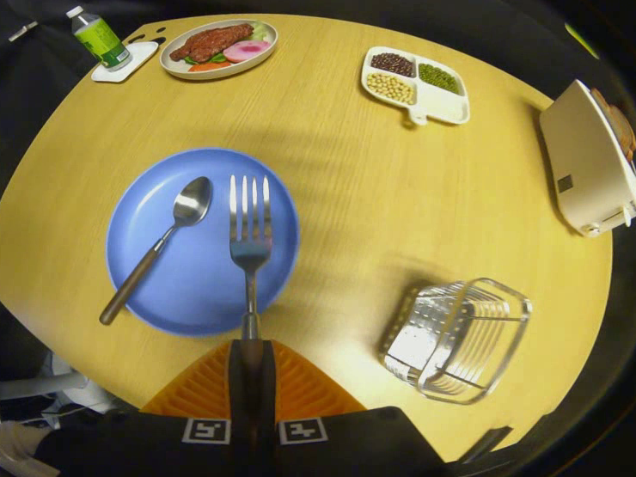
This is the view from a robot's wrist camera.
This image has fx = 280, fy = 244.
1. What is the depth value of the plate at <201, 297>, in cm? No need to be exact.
25 centimeters
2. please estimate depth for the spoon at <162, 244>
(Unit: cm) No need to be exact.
25 centimeters
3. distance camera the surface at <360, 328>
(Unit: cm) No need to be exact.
25 centimeters
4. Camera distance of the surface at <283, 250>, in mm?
257 millimeters
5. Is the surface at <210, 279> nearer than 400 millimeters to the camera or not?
yes
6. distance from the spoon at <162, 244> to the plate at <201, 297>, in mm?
73 millimeters
